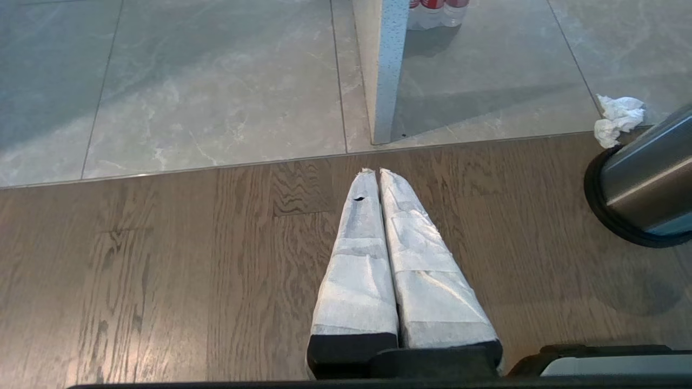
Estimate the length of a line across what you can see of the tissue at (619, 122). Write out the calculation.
True span ≈ 9.0 cm
Edge pixels: (596, 121), (638, 124)
Apparent span = √((638 − 596)² + (124 − 121)²) = 42 px
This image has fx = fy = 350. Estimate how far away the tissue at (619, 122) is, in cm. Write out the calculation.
Depth = focal length × true span / apparent span = 350 × 9.0 / 42 = 75.0 cm
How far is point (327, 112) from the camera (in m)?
0.86
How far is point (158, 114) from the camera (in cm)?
87.0
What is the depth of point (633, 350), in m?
0.46
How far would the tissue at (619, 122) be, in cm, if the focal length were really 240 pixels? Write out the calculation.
Depth = focal length × true span / apparent span = 240 × 9.0 / 42 = 51.4 cm
